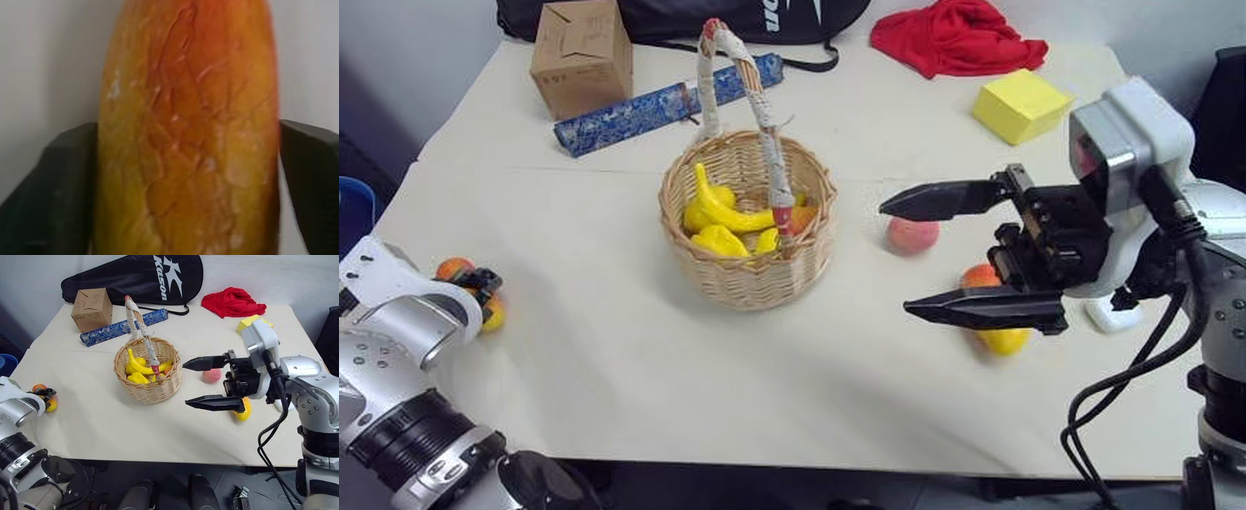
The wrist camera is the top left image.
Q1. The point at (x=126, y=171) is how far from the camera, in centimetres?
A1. 7.1 cm

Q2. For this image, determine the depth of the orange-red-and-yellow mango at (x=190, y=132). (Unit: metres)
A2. 0.069 m

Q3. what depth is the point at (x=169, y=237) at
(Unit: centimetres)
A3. 6.7 cm

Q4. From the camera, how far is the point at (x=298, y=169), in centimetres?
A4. 8.5 cm

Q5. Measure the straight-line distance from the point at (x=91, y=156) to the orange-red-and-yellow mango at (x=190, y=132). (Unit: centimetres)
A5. 2.4 cm

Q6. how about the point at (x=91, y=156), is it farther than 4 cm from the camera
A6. yep

